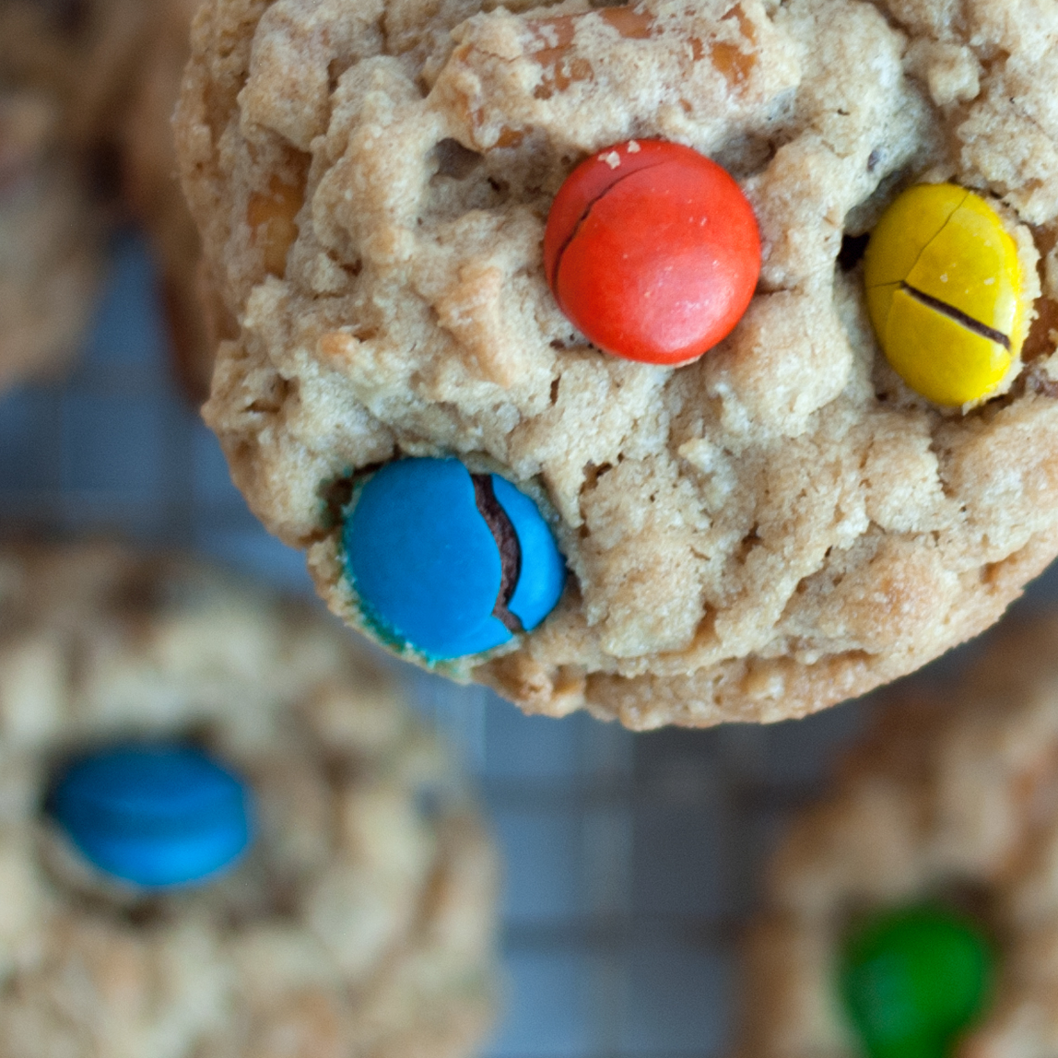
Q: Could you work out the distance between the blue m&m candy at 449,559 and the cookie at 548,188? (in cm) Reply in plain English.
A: As the crow flies, the blue m&m candy at 449,559 to the cookie at 548,188 is 2.3 centimeters.
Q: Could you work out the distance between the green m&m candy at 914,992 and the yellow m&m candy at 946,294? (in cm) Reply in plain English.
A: As the crow flies, the green m&m candy at 914,992 to the yellow m&m candy at 946,294 is 10.3 centimeters.
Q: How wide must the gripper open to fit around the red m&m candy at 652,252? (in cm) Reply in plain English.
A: The red m&m candy at 652,252 is roughly 1.3 centimeters across.
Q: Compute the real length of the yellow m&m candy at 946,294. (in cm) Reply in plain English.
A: The maximum extent of the yellow m&m candy at 946,294 is roughly 1.4 centimeters.
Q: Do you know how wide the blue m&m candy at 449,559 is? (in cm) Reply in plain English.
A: The span of the blue m&m candy at 449,559 from edge to edge is 1.4 centimeters.
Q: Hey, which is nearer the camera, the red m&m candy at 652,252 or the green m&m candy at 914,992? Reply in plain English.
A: Of the red m&m candy at 652,252 and the green m&m candy at 914,992, the camera is closer to the red m&m candy.
